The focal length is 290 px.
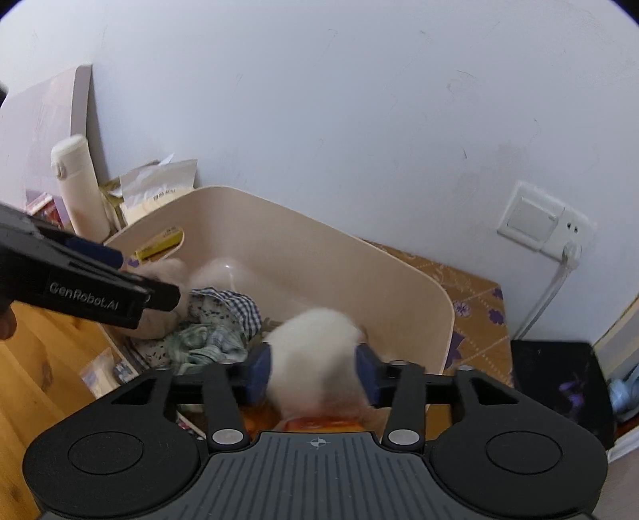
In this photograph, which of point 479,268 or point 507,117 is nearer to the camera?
point 507,117

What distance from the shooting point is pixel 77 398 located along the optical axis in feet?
0.720

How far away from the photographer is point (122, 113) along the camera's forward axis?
40.1 cm

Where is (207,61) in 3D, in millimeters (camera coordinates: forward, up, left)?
(321, 315, 161)

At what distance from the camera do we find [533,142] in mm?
281

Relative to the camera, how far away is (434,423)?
247mm

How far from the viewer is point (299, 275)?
320 mm

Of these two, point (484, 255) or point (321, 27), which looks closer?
point (321, 27)

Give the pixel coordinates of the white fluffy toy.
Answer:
(314, 344)

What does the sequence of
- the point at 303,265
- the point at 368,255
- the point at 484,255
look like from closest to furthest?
the point at 368,255 → the point at 303,265 → the point at 484,255

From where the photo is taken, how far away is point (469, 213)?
1.249 feet

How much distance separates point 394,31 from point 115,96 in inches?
19.16

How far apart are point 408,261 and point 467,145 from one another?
0.642ft

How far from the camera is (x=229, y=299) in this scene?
0.273 meters

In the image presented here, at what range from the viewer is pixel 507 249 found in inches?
15.45

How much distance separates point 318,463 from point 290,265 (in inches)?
10.91

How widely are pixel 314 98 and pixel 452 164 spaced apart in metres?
0.200

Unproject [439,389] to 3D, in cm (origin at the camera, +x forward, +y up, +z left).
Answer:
(8.3, -3.4, -3.7)
